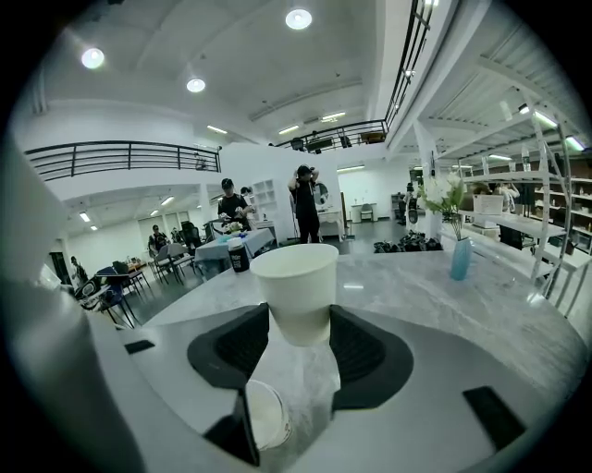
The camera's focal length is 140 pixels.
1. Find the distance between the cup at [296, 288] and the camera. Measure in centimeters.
From the viewpoint of this photo, the cup at [296, 288] is 8.3 centimeters away.
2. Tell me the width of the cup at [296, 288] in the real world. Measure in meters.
Side to side, the width of the cup at [296, 288] is about 0.052 meters.
